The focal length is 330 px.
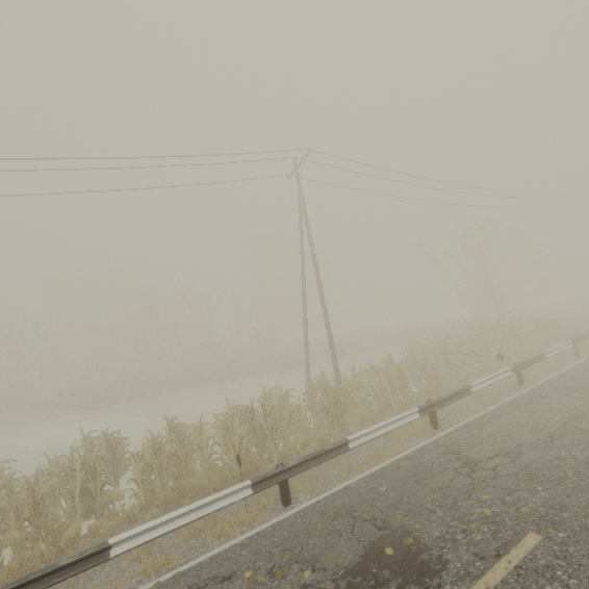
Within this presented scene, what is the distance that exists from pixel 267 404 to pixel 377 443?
562cm

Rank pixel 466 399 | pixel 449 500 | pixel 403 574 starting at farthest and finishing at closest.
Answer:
pixel 466 399 → pixel 449 500 → pixel 403 574

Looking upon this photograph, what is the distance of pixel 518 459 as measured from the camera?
22.2 ft

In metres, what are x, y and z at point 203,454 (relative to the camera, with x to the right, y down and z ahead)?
(-2.95, 5.24, 11.12)

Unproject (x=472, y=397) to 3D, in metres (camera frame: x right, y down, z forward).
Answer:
(6.50, 3.74, 11.88)

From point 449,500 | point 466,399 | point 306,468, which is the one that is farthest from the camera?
point 466,399

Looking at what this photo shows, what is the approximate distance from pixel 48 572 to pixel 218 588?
103 inches

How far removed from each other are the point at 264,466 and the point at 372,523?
447 cm

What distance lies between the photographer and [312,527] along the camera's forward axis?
6.11 m

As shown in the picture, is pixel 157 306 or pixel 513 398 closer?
pixel 513 398

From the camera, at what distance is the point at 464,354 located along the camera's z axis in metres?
16.2

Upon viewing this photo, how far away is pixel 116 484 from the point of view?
11123 millimetres

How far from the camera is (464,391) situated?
1036 centimetres

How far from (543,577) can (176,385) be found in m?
29.3

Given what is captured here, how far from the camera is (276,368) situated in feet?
107

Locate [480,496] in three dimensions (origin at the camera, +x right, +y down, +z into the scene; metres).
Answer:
(3.31, 3.60, 5.84)

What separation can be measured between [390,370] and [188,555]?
1094 cm

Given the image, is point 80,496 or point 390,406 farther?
point 390,406

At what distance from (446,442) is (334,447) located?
9.84ft

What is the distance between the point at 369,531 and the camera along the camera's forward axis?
18.4 feet

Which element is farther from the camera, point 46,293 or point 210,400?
point 46,293

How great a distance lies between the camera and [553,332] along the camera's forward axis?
58.5 ft
